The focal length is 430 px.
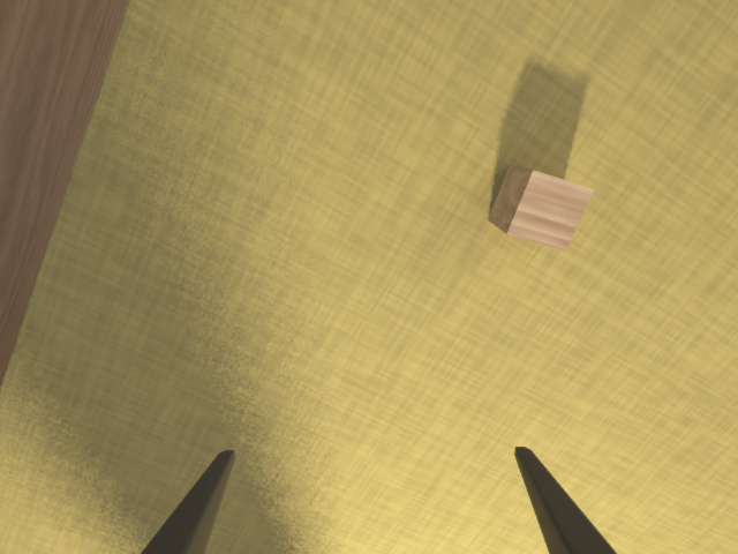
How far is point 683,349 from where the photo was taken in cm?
30.9

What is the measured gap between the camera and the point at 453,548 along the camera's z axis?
14.45 inches

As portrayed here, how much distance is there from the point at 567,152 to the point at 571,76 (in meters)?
0.04

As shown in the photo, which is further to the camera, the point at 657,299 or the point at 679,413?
the point at 679,413

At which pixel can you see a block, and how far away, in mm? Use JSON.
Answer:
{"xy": [539, 207], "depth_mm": 234}

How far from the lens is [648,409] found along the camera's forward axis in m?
0.33

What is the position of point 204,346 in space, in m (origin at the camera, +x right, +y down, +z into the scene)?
(-0.113, 0.048, 0.296)

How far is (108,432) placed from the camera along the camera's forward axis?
12.48 inches

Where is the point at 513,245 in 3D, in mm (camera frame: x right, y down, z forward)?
(93, -20, 279)

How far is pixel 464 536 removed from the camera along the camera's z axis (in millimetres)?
362

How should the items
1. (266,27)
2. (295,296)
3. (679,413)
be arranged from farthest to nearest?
(679,413) → (295,296) → (266,27)

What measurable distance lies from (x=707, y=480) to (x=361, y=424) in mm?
287

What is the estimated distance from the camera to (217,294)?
284 millimetres

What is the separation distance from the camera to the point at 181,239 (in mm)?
271

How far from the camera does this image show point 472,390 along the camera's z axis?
1.033ft

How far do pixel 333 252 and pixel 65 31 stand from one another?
32.74 inches

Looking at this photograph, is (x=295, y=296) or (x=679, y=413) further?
(x=679, y=413)

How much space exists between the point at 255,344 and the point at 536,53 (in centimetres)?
24.9
